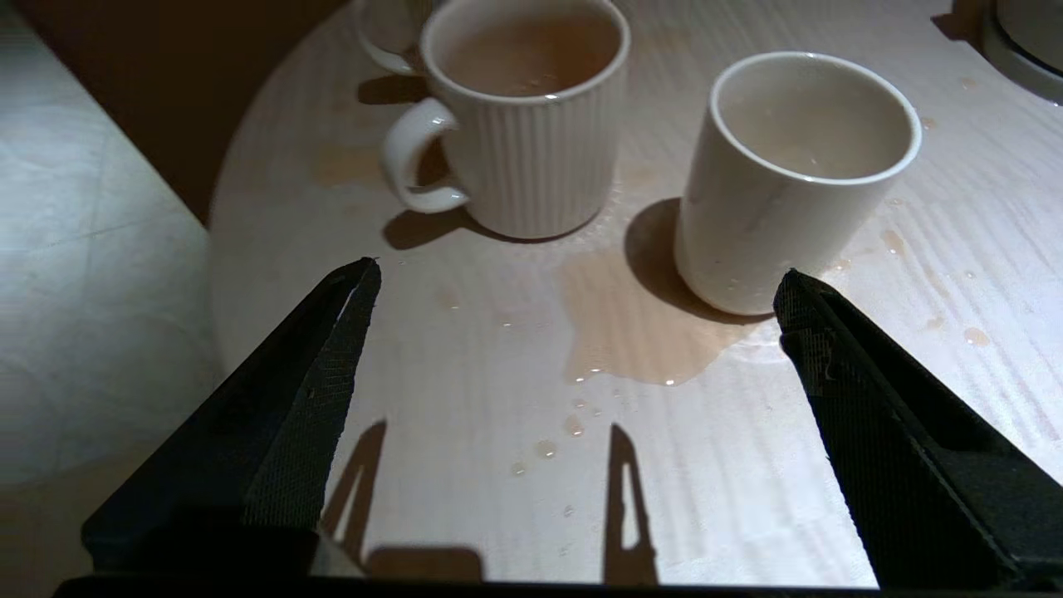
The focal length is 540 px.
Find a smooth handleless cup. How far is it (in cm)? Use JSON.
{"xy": [793, 175], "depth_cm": 19.5}
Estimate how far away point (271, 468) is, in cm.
7.5
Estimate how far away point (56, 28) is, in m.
0.447
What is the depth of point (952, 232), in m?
0.297
